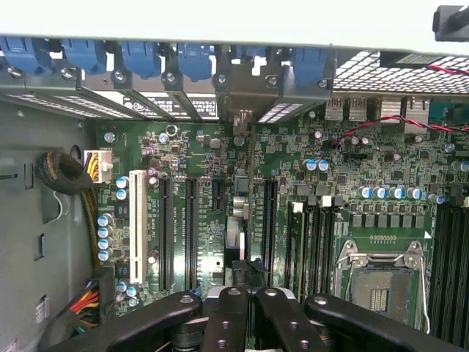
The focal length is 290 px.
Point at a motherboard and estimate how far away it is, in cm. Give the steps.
Pixel: (318, 203)
Edges: (99, 208), (435, 224)
Apparent span = sqrt((435 - 99)**2 + (224 - 208)**2) = 336 px
True span ~ 27.4 cm
Depth = focal length * true span / apparent span = 290 * 27.4 / 336 = 23.6 cm
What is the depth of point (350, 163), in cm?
23.0
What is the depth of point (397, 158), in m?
0.228
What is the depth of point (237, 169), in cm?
22.8
